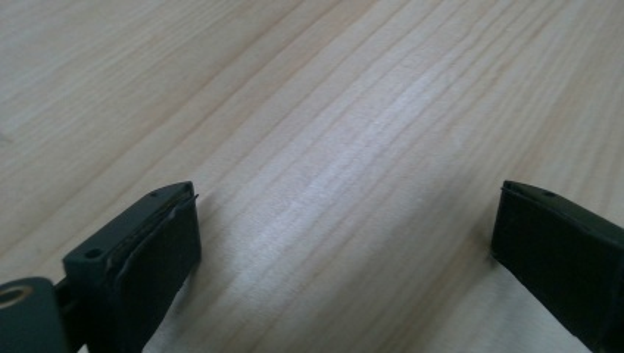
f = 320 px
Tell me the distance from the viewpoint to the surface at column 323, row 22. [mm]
~125 mm
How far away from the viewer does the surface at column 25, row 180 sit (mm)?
~105 mm
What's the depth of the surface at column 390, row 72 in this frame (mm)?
~119 mm
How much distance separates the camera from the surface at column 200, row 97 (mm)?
~115 mm
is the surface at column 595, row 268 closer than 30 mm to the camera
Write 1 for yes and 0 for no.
0
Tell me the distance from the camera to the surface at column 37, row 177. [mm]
~106 mm
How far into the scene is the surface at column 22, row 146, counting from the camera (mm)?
~109 mm
